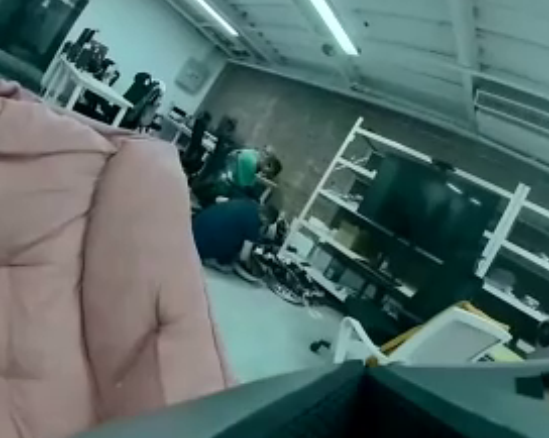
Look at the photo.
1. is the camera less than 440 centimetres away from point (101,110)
Yes
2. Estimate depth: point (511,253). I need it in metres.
2.257
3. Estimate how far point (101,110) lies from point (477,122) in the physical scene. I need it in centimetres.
434.5
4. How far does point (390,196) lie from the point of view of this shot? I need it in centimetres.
296.2
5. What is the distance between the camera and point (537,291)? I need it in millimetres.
2209
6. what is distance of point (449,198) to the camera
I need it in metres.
2.581
